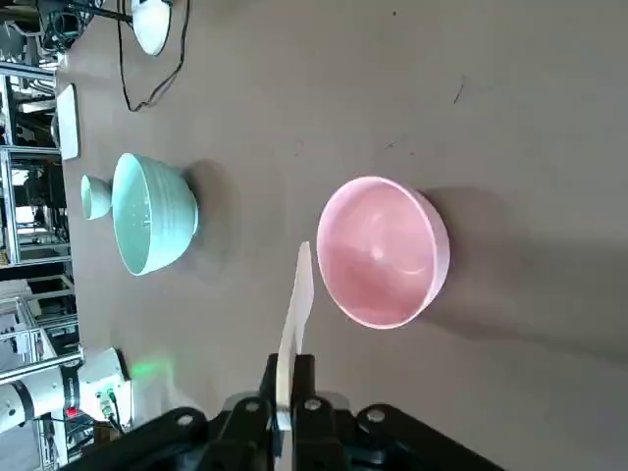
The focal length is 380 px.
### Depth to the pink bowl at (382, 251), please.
Depth: 347 millimetres.

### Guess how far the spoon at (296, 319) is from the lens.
That's 162 millimetres.

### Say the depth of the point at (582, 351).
Looks like 246 millimetres.

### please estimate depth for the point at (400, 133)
The camera is 333 millimetres from the point at (400, 133).

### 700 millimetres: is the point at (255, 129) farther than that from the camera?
No.

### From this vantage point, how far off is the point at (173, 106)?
I'd say 685 millimetres.

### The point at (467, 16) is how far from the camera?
It's roughly 281 millimetres from the lens.

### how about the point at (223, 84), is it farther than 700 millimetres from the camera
No.

